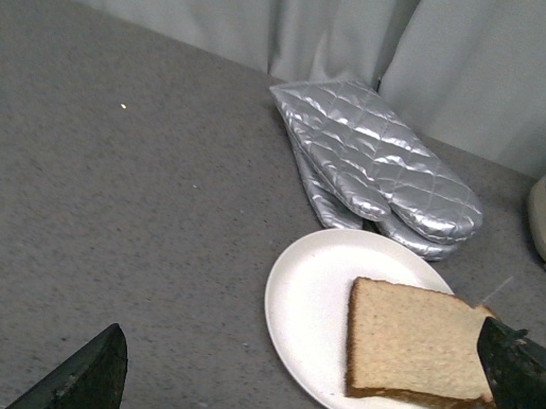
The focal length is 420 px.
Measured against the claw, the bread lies right.
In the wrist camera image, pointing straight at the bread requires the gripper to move down.
